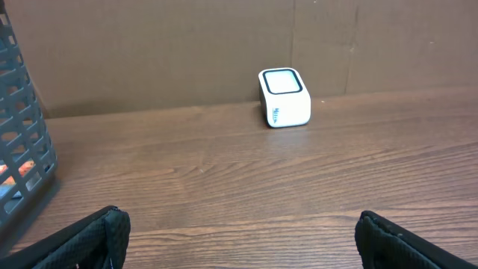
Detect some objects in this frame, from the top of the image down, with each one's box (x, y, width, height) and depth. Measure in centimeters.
1. gray plastic basket: [0, 1, 57, 255]; 31.1 cm
2. white cube device: [258, 68, 53, 60]; 47.5 cm

